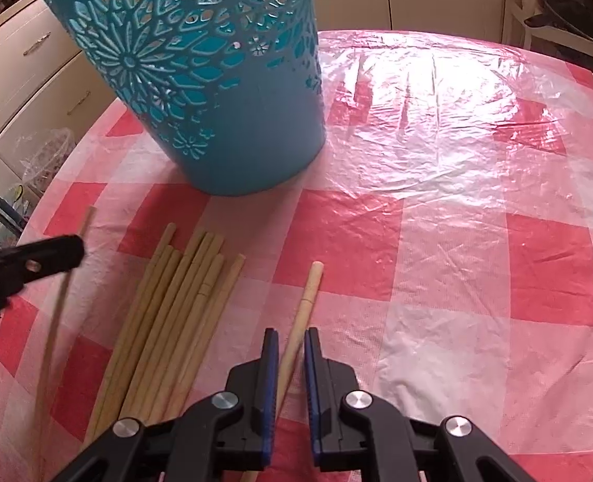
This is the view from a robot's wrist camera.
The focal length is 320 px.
From where the picture was taken, the spot at pixel (217,219) is about 0.176m away.
The front-to-back separation from the spot at pixel (186,18) back to the single chopstick located at (301,319) is 0.047m.
The spot at pixel (528,464) sits 0.075m from the camera.
